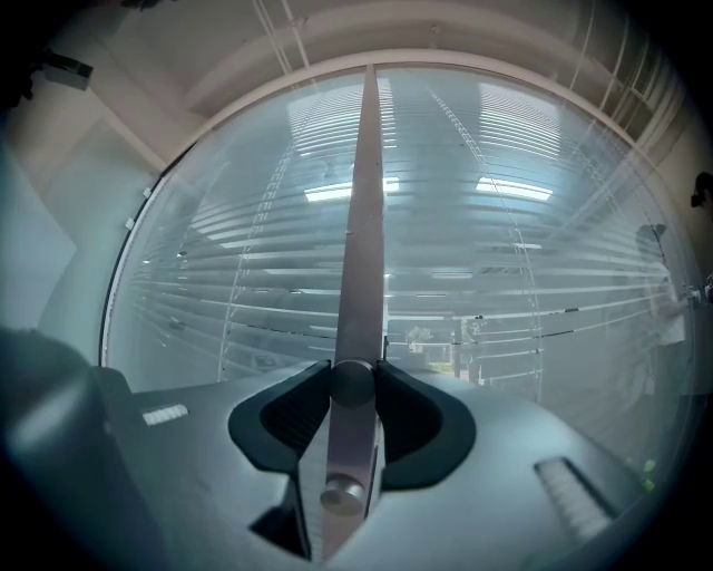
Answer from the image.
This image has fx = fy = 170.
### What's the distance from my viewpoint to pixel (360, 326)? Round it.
approx. 11 centimetres

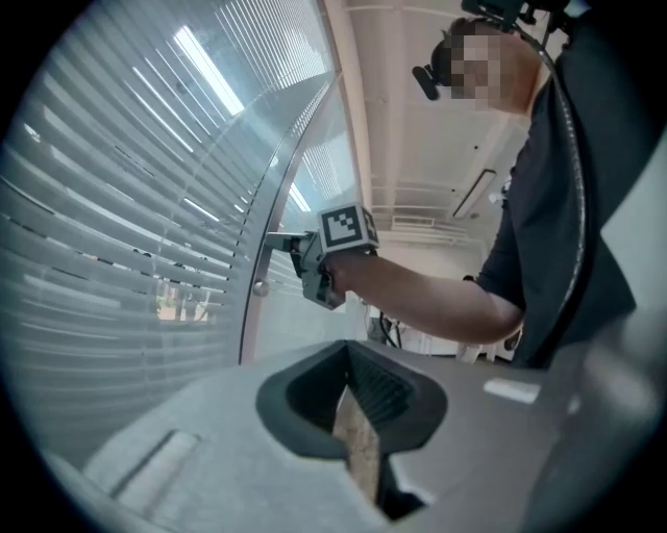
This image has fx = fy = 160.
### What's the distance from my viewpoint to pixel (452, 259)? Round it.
approx. 304 centimetres

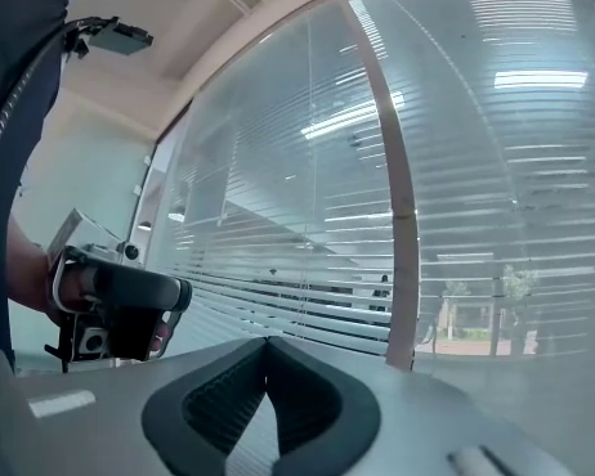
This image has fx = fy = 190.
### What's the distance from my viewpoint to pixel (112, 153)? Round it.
approx. 131 centimetres

